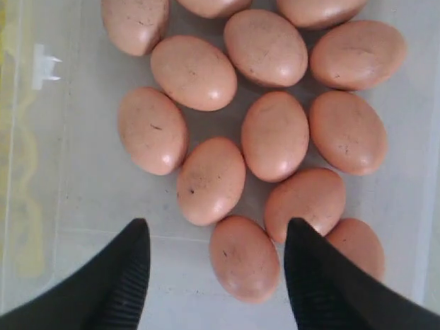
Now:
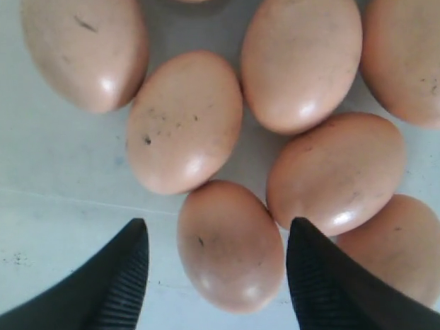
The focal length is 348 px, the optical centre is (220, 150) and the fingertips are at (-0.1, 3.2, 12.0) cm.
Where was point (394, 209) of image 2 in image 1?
[341, 227]
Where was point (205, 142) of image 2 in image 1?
[225, 190]
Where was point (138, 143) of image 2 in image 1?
[186, 193]
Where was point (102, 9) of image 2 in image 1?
[165, 119]
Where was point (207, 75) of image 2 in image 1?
[223, 151]
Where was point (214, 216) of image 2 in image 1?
[232, 236]
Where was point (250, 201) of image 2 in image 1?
[254, 226]
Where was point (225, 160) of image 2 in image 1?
[237, 201]
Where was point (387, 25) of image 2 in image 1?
[319, 118]
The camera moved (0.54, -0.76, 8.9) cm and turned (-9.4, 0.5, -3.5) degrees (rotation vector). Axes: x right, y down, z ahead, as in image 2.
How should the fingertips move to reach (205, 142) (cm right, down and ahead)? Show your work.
Same point in image 1: (225, 190)
Lens distortion: small
With the camera's turn undone = (225, 190) rotated by (9.4, -0.5, 3.5) degrees = (221, 133)
Shift in x = 221 - 205 = 16 px
Pixels from centre = 221 - 220 = 1 px
Depth = (focal length * move right - pixels from centre * move ahead) / shift = (348 * 0.54 - 1 * 8.9) / 16 = (187.92 - 8.9) / 16 = 179.02 / 16 = 11.2 cm
Right of the camera = (x - centre x) * depth / focal length = (205 - 220) * 11.2 / 348 = -0.5 cm
Down from the camera = (y - centre y) * depth / focal length = (142 - 150) * 11.2 / 348 = -0.3 cm
From the fingertips = (right, down, depth) - fingertips = (-0.5, -0.3, 11.2) - (-0.1, 3.2, 12.0) = (-0.4, -3.5, -0.8) cm
Between the fingers? no
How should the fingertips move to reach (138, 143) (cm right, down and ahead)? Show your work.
Same point in image 1: (186, 193)
Lens distortion: small
With the camera's turn undone = (186, 193) rotated by (9.4, -0.5, 3.5) degrees = (182, 133)
Shift in x = 182 - 138 = 44 px
Pixels from centre = 182 - 220 = -38 px
Depth = (focal length * move right - pixels from centre * move ahead) / shift = (348 * 0.54 - (-38) * 8.9) / 44 = (187.92 - (-338.2)) / 44 = 526.12 / 44 = 12.0 cm
Right of the camera = (x - centre x) * depth / focal length = (138 - 220) * 12.0 / 348 = -2.8 cm
Down from the camera = (y - centre y) * depth / focal length = (143 - 150) * 12.0 / 348 = -0.2 cm
From the fingertips = (right, down, depth) - fingertips = (-2.8, -0.2, 12.0) - (-0.1, 3.2, 12.0) = (-2.7, -3.4, 0.0) cm
Between the fingers? no
